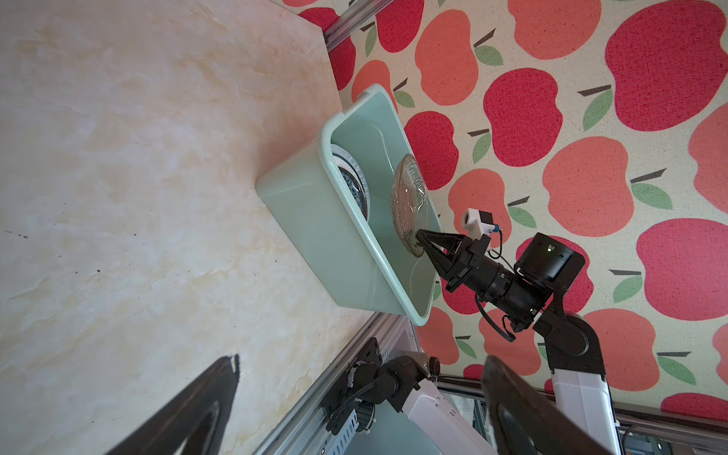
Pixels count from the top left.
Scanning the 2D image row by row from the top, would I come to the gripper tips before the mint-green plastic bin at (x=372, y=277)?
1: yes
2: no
2
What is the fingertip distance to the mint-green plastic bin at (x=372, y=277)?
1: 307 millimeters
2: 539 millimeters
1
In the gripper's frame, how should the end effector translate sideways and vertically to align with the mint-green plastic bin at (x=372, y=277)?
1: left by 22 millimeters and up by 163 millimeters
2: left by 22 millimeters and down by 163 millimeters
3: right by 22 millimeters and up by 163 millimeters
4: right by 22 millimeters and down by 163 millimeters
4
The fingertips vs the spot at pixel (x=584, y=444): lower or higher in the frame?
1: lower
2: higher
2
